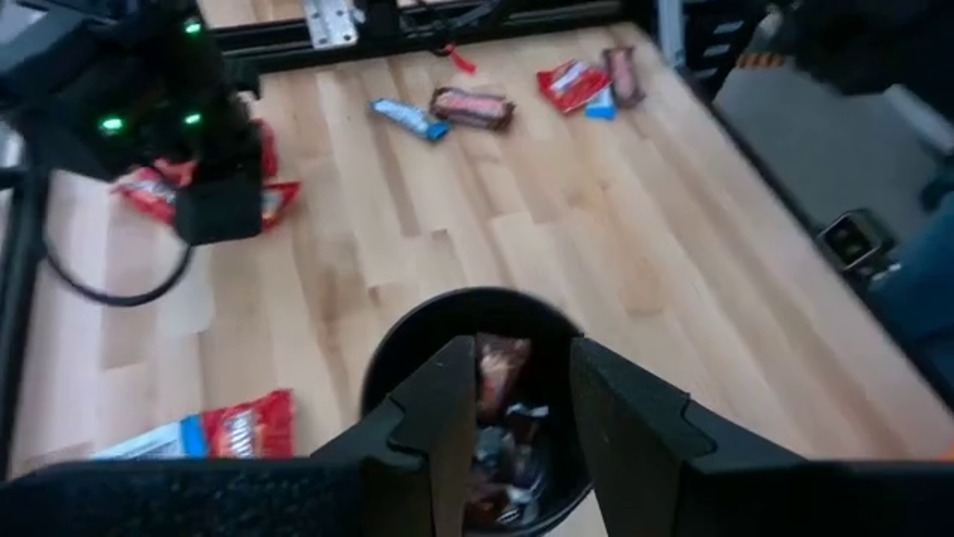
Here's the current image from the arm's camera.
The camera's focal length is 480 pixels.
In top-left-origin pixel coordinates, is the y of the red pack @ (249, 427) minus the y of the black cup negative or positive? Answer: Positive.
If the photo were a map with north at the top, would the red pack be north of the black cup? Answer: No.
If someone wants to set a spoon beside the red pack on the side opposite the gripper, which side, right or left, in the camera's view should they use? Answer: Left.
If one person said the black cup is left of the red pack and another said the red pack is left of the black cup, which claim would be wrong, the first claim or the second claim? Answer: The first claim.
